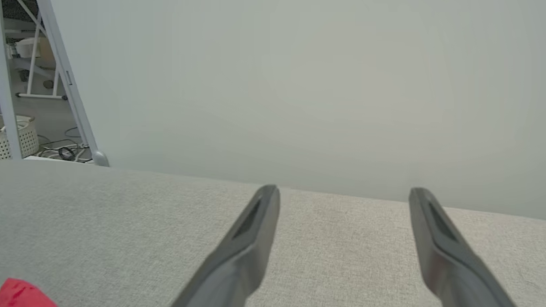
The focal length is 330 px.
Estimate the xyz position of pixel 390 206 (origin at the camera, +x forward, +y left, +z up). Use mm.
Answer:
(461, -173, -78)

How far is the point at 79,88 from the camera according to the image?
90.0 centimetres

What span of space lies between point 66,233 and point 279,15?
462mm

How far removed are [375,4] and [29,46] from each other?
2395 millimetres

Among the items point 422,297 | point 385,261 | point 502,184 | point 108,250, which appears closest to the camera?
point 422,297

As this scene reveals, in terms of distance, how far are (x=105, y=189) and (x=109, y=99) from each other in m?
0.42

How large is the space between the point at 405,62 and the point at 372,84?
6.9 cm

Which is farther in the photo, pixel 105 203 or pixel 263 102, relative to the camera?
pixel 263 102

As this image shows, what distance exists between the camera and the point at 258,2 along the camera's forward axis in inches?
23.90

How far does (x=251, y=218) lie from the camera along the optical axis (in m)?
0.09

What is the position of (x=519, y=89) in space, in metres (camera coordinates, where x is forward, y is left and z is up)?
(0.478, -0.405, 0.108)

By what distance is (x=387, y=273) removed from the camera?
32.9cm

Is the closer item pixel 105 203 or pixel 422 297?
pixel 422 297

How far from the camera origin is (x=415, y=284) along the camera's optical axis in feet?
1.03

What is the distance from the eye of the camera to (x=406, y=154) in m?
0.61

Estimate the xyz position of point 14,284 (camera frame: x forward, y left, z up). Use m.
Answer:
(0.307, 0.219, -0.112)

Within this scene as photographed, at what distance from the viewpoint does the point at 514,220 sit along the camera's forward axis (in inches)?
16.37

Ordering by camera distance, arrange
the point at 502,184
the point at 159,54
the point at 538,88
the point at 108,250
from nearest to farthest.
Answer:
1. the point at 108,250
2. the point at 538,88
3. the point at 502,184
4. the point at 159,54

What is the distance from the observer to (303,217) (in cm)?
43.5

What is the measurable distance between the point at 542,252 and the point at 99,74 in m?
0.94

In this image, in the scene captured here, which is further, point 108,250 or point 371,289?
point 108,250

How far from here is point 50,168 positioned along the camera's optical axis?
0.61 metres

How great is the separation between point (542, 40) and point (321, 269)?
1.568 ft
